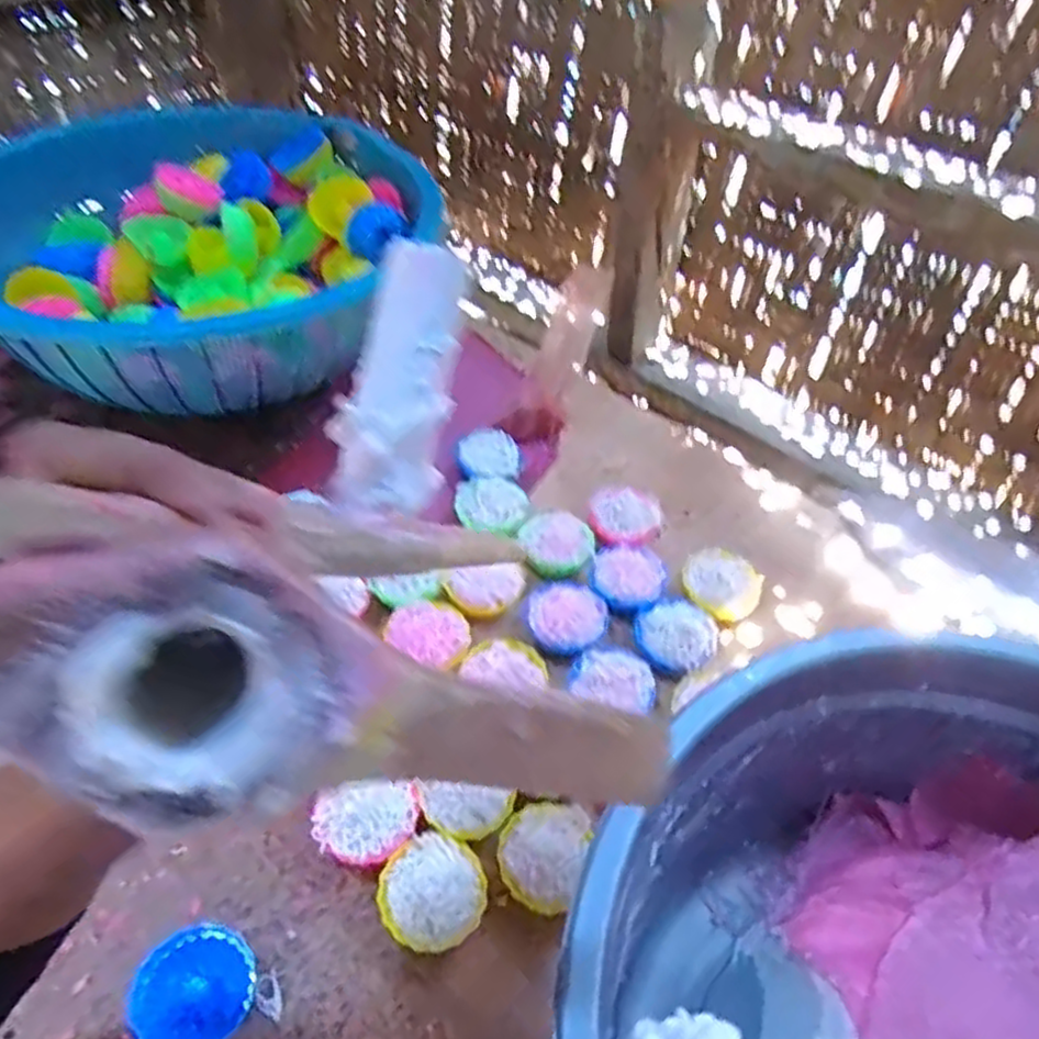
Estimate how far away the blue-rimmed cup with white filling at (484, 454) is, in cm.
73.8
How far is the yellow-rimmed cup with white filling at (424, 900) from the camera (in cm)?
47.7
